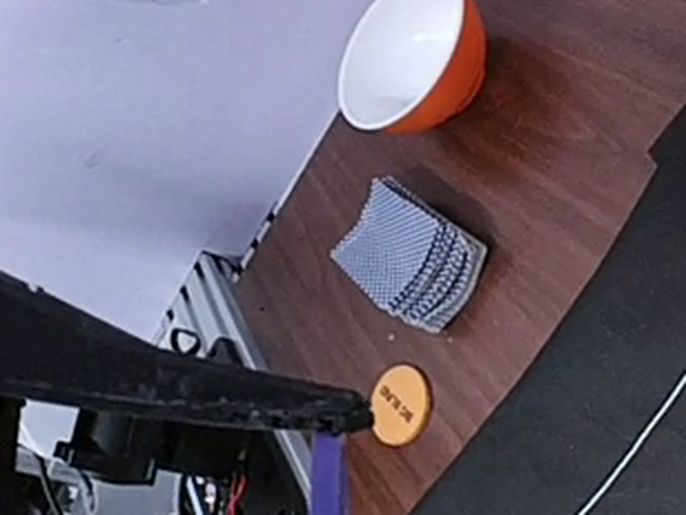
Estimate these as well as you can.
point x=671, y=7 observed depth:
0.373 m
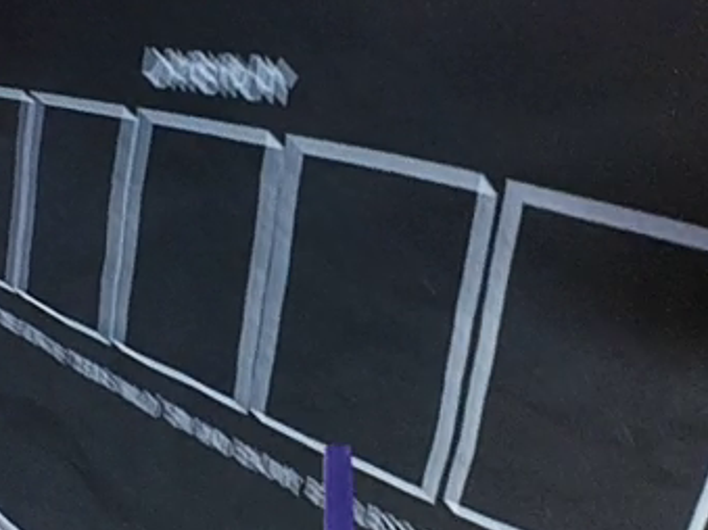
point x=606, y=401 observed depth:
0.174 m
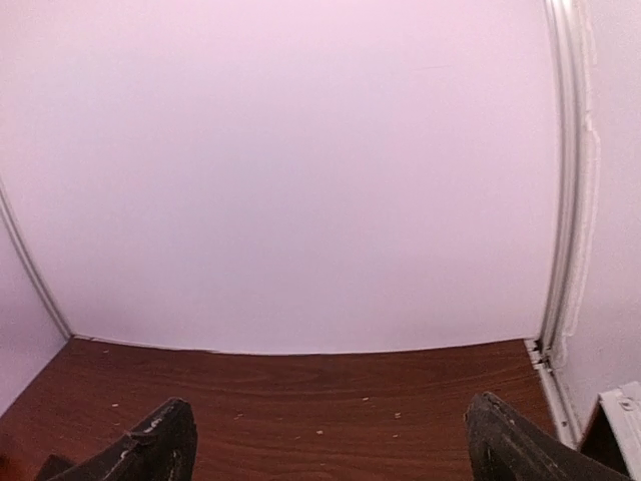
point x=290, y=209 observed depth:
0.486 m
